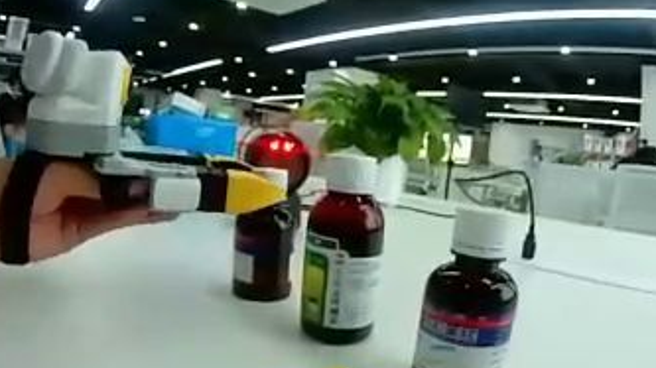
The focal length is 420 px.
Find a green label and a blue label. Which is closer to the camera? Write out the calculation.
Green label: pixel (341, 258), depth ≈ 23.9 cm
Blue label: pixel (463, 331), depth ≈ 18.0 cm
Comparison: 18.0 < 23.9
Closer: blue label
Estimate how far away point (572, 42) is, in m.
4.34
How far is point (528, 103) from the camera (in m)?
4.99
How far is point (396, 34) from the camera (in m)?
4.87
